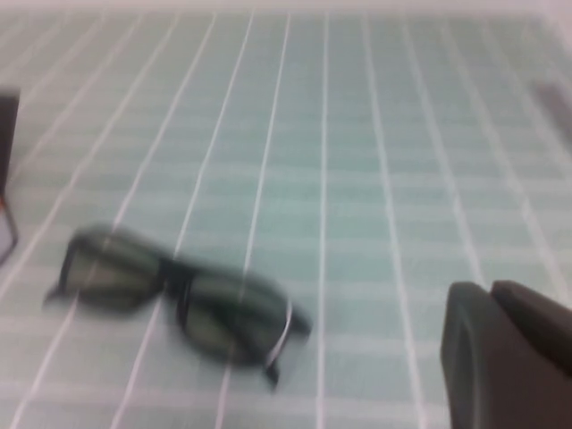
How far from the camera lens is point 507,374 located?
0.256ft

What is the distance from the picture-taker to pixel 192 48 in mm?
632

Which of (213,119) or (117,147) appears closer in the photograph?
(117,147)

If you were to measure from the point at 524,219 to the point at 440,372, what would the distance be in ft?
0.515

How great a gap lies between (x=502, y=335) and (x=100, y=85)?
53.3cm

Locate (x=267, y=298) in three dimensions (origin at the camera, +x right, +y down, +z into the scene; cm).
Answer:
(-0.6, 4.5, 30.9)

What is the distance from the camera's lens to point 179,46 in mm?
634

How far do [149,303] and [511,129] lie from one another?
1.160 feet

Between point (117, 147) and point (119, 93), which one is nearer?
point (117, 147)

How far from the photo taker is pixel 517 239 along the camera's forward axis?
364 mm

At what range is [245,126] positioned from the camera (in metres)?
0.484

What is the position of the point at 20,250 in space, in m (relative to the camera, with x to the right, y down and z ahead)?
(-0.168, 0.020, 0.352)

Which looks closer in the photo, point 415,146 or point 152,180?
point 152,180

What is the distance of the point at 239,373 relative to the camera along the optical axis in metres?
0.278

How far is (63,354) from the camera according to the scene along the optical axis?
286 millimetres

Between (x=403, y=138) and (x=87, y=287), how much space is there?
288 millimetres

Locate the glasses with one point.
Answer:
(180,296)

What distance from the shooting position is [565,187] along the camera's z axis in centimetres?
41.2
